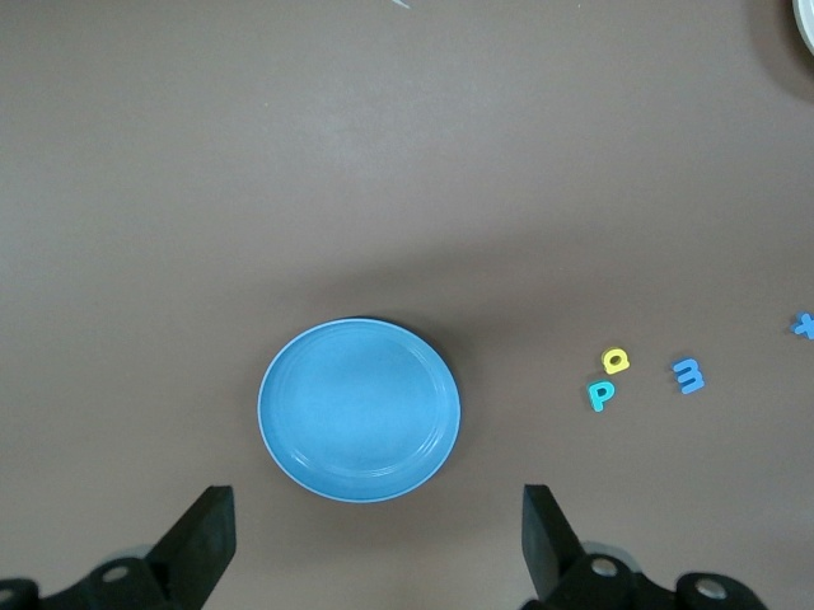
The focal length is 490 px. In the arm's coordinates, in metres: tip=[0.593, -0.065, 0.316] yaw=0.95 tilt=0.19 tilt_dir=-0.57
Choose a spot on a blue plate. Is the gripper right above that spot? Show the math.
Blue plate: at (360, 403)
Spot straight below the gripper: (396, 282)
Error right in the image ≈ -0.039 m
Error up in the image ≈ -0.123 m
Image right, in the arm's axes = (cos(yaw), sin(yaw)) = (cos(0.95), sin(0.95)) = (0.582, 0.813)
Image up, in the arm's axes = (-sin(yaw), cos(yaw)) = (-0.813, 0.582)
Move = error right × image right + error up × image up = -0.039 × (0.582, 0.813) + (-0.123) × (-0.813, 0.582) = (0.077, -0.103) m
Goal = tip + move = (0.593, -0.065) + (0.077, -0.103) = (0.670, -0.168) m
Distance to move = √(0.077² + (-0.103)²) = 0.129 m
Lined up (within 0.02 m)? 0.129 ≥ 0.02, so no
